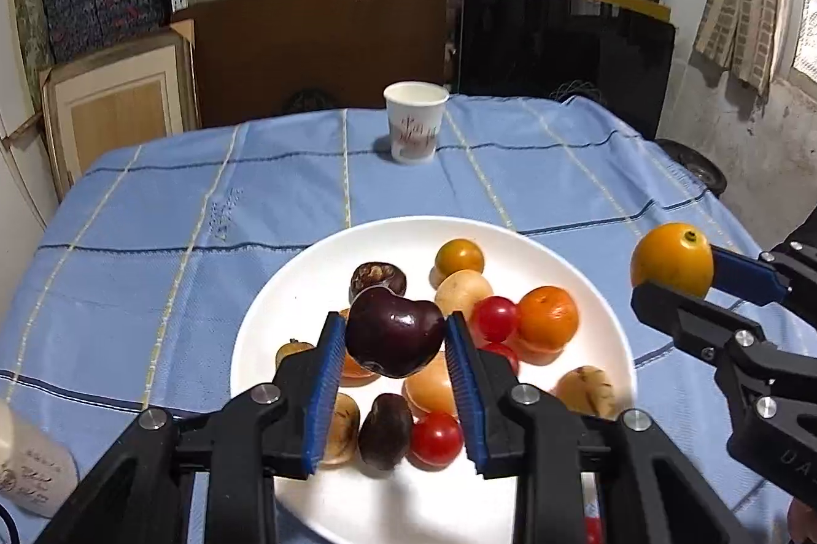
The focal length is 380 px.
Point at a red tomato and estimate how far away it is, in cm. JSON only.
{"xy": [437, 439], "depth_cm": 17.6}
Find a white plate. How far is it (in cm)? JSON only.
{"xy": [414, 517], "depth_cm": 16.1}
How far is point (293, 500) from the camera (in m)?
0.15
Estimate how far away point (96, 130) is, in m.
0.96
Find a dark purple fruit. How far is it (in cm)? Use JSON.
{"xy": [393, 334], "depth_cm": 11.4}
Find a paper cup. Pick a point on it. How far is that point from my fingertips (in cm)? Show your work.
Where the fingertips would meet: at (392, 329), depth ~ 13.1 cm
Paper cup: at (414, 104), depth ~ 38.6 cm
Forward = object depth - fingertip depth = 38.6 - 13.1 = 25.5 cm
Right of the fingertips ~ 2.3 cm
Down from the fingertips ~ -16.9 cm
Straight-line distance = sqrt(forward**2 + right**2 + down**2) = sqrt(25.5**2 + 2.3**2 + (-16.9)**2) = 30.7 cm
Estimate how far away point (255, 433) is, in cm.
6.6
